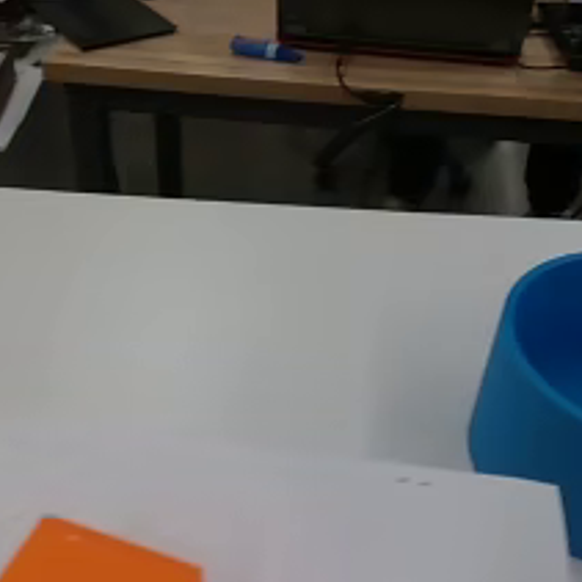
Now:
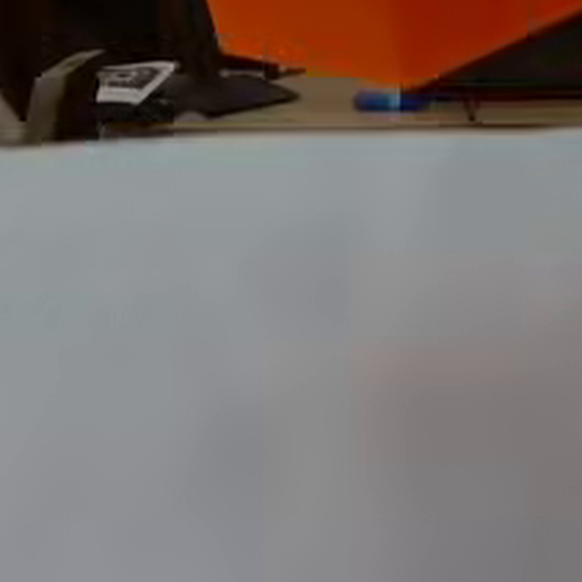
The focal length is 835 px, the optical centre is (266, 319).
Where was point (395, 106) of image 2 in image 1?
[271, 55]
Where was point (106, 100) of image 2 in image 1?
out of view
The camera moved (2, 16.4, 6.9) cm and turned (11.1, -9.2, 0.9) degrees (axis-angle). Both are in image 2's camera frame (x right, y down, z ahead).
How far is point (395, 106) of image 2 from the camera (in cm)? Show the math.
In image 1: (271, 55)
Lens distortion: small
With the camera's turn undone = (271, 55) rotated by (-11.1, 9.2, -0.9) degrees = (401, 222)
Parallax in y = 222 - 106 = 116 px
Pixels from centre = 222 - 319 = -97 px
Depth = (focal length * move down - pixels from centre * move ahead) / parallax = (835 * 16.4 - (-97) * 6.9) / 116 = (13694 - (-669.3)) / 116 = 14363.3 / 116 = 123.8 cm
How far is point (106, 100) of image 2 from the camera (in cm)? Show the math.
In image 1: out of view, so can't triangulate
Depth: about 179.7 cm
